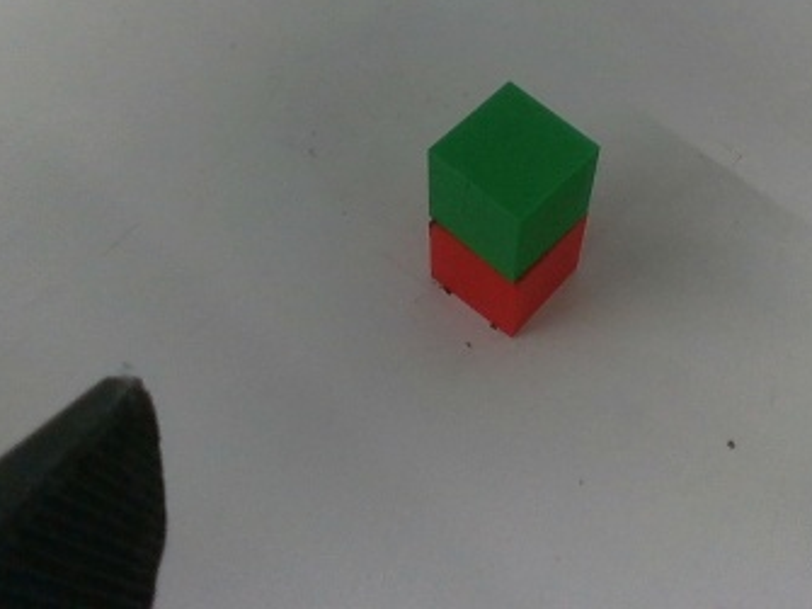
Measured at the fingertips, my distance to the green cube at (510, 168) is 0.308m.
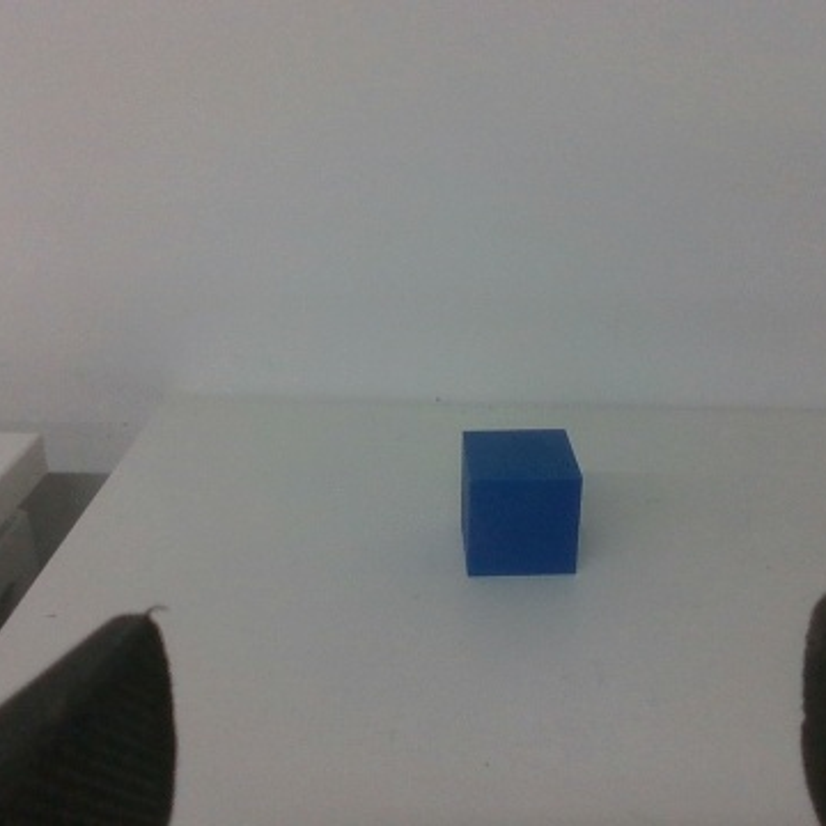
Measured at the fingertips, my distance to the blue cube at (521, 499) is 0.325m.
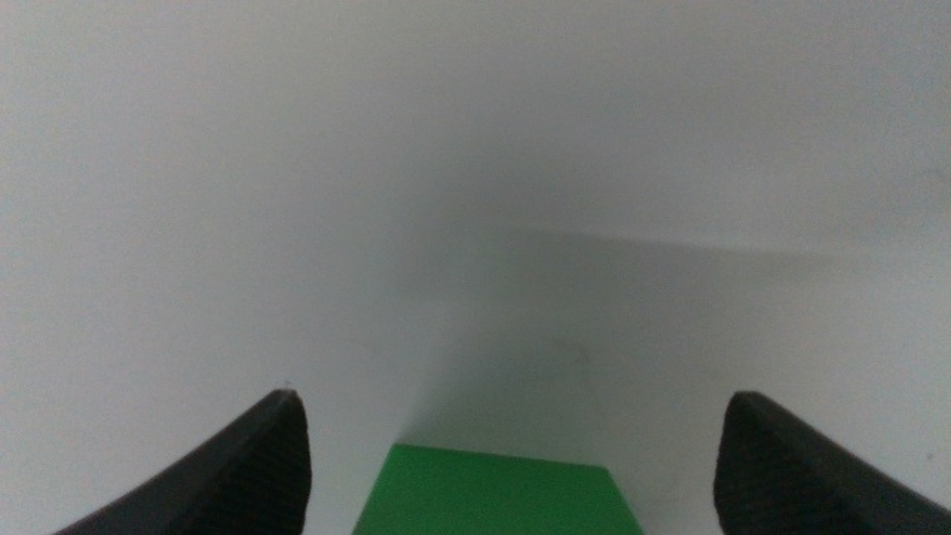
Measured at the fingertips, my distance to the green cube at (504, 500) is 0.031m.
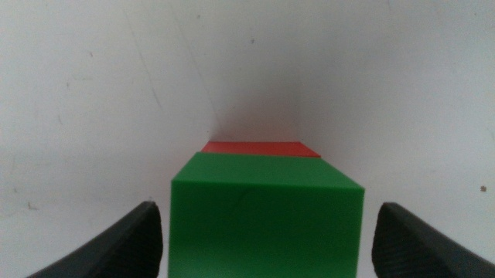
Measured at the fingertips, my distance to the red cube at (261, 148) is 0.055m.
